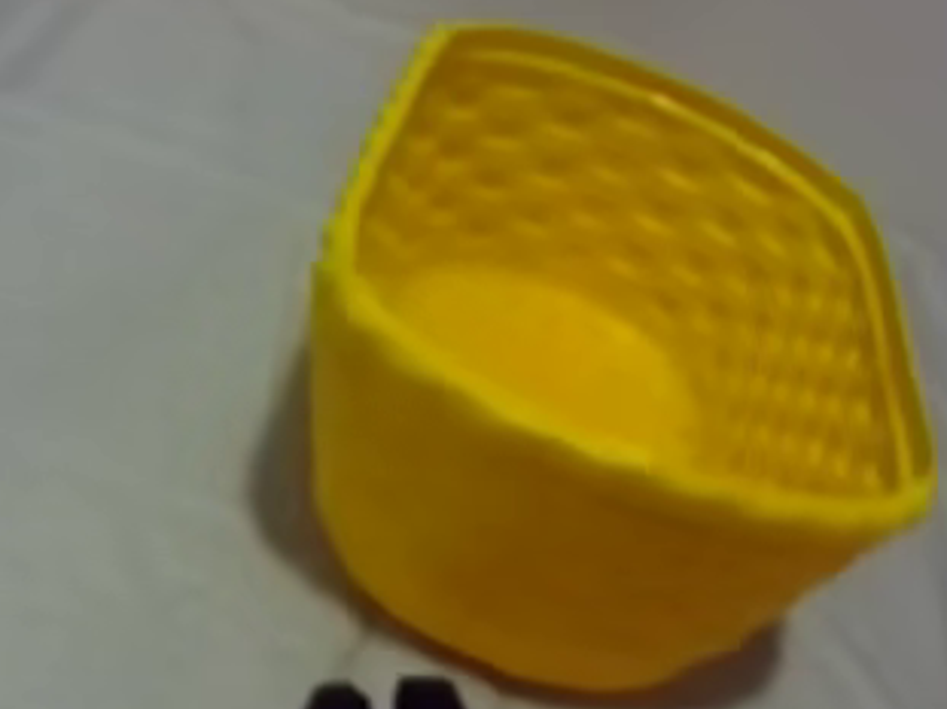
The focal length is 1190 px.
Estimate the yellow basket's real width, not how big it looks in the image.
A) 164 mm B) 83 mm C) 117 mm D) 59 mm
A
